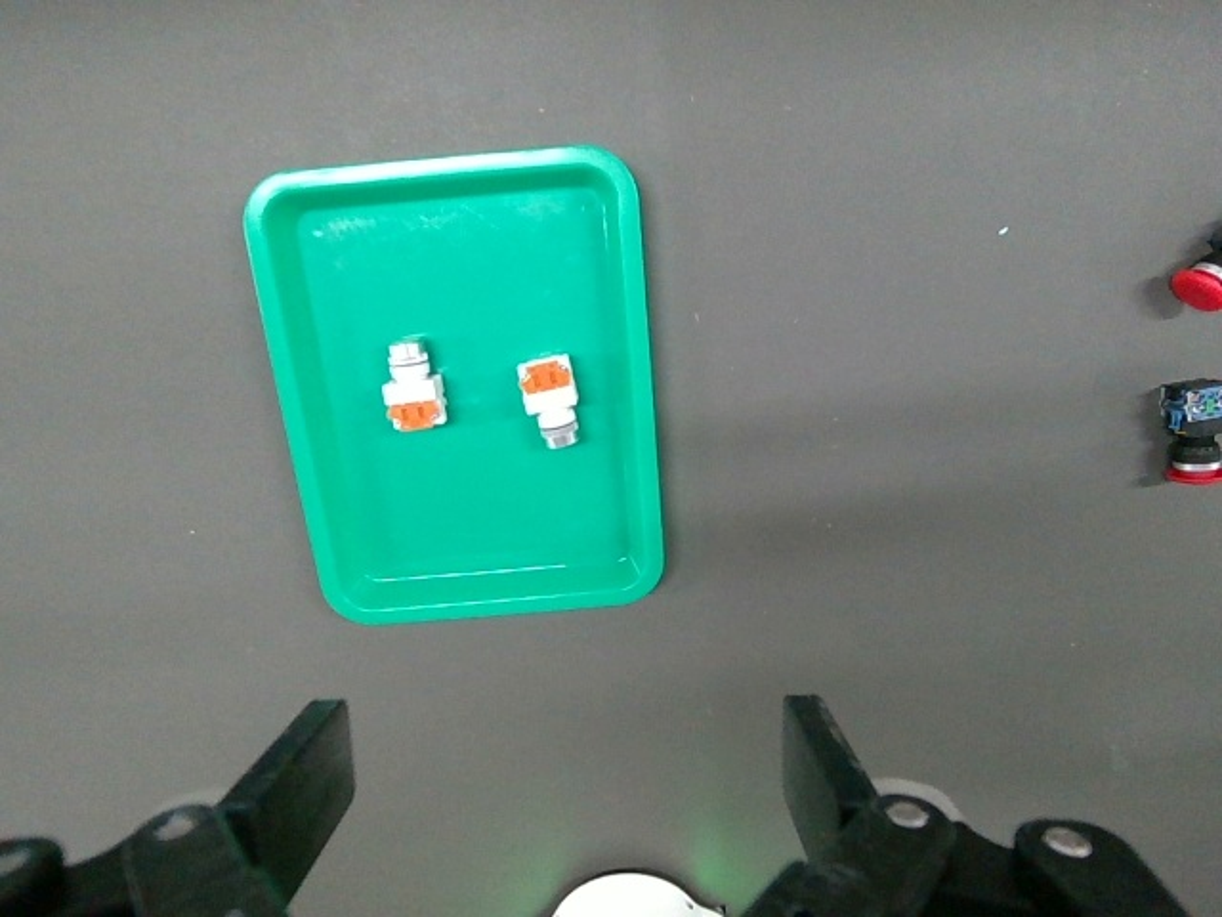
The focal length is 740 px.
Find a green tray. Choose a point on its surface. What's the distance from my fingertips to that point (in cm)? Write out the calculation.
Where the fingertips would meet: at (570, 746), depth ~ 16.4 cm
Green tray: at (499, 258), depth ~ 52.5 cm
Forward = object depth - fingertip depth = 52.5 - 16.4 = 36.1 cm
Right of the fingertips ~ -7.3 cm
Down from the fingertips ~ -21.0 cm
Straight-line distance = sqrt(forward**2 + right**2 + down**2) = sqrt(36.1**2 + (-7.3)**2 + (-21.0)**2) = 42.4 cm
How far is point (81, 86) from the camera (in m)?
0.488
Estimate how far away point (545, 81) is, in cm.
49.3
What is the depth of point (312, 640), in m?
0.609
